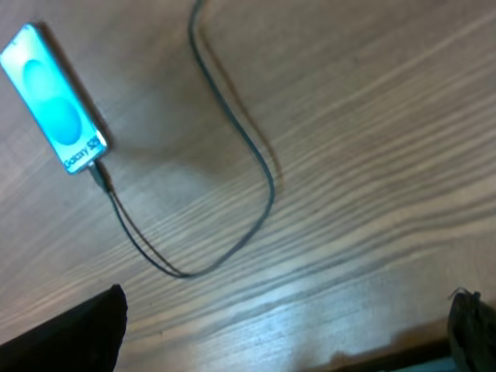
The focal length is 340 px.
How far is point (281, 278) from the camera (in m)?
0.333
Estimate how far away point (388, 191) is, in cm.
28.1
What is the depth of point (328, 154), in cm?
28.8
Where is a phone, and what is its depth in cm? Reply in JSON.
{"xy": [39, 79], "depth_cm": 34.6}
